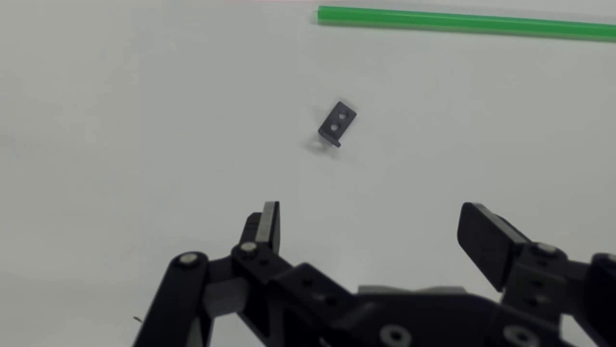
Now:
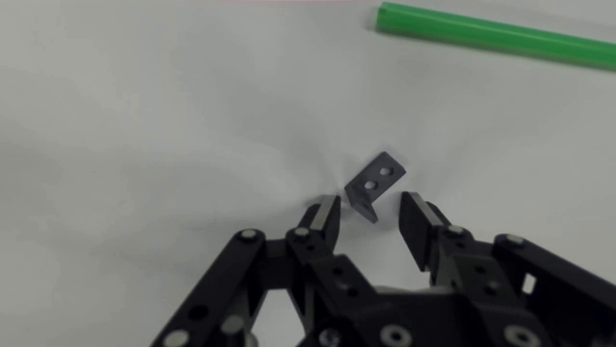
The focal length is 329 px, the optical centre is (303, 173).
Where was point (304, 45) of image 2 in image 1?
[277, 36]
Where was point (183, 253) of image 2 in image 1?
[212, 191]
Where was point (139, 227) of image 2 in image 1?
[182, 172]
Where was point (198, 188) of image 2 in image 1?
[220, 138]
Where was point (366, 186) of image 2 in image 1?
[332, 128]
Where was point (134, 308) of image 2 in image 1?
[179, 242]
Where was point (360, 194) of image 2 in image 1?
[330, 134]
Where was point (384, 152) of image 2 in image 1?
[339, 102]
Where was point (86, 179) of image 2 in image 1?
[149, 137]
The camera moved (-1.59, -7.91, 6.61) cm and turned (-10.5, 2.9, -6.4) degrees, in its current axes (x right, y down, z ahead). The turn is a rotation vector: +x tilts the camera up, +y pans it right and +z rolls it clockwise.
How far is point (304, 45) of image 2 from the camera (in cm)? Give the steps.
Match in image 1: (277, 36)
Lens distortion: small
Corrected for the turn = (277, 36) rotated by (10.5, -2.9, 6.4) degrees = (277, -46)
Disparity in y = -46 − 45 = -91 px
Pixels from centre = -46 − 173 = -219 px
Depth = (focal length × move down − pixels from centre × move ahead) ÷ disparity = (329 × (-7.91) − (-219) × 6.61) ÷ (-91) = (-2602.39 − (-1447.59)) ÷ (-91) = -1154.8 ÷ (-91) = 12.7 cm
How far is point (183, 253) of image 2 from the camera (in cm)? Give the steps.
Match in image 1: (212, 191)
Lens distortion: small
Corrected for the turn = (212, 191) rotated by (10.5, -2.9, 6.4) degrees = (195, 119)
Disparity in y = 119 − 253 = -134 px
Pixels from centre = 119 − 173 = -54 px
Depth = (focal length × move down − pixels from centre × move ahead) ÷ disparity = (329 × (-7.91) − (-54) × 6.61) ÷ (-134) = (-2602.39 − (-356.94)) ÷ (-134) = -2245.45 ÷ (-134) = 16.8 cm
